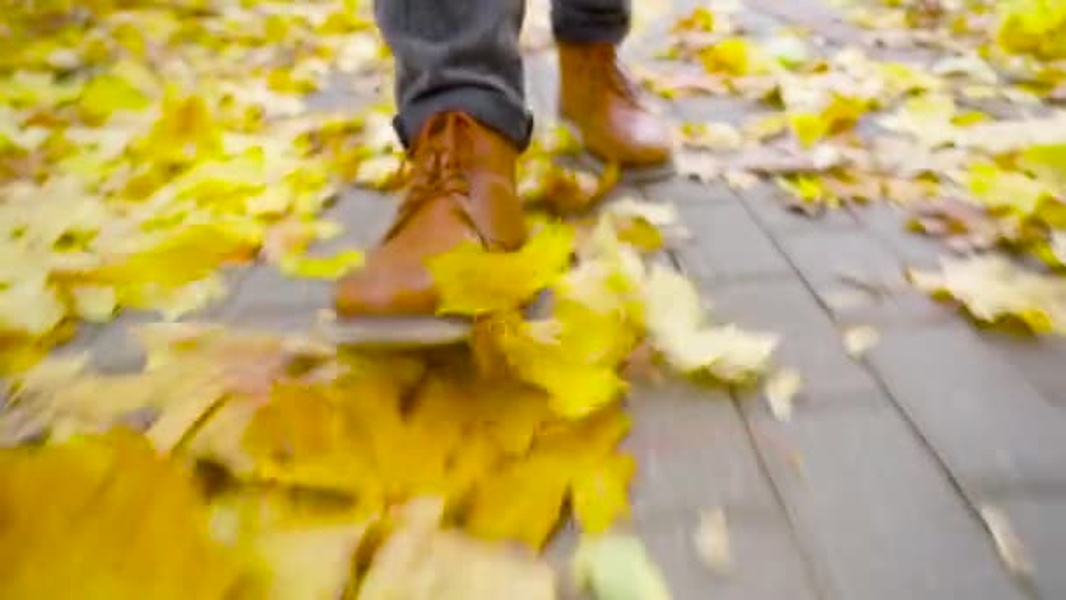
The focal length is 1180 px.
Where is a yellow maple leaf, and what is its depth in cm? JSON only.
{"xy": [176, 258], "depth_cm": 112.4}
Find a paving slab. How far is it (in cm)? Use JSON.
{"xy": [796, 335], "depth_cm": 98.6}
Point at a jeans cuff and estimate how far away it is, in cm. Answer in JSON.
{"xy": [472, 106], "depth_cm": 107.8}
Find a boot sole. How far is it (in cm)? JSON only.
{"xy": [409, 328], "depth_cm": 94.8}
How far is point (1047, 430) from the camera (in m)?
0.882
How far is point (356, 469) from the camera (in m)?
0.841
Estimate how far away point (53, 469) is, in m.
0.824
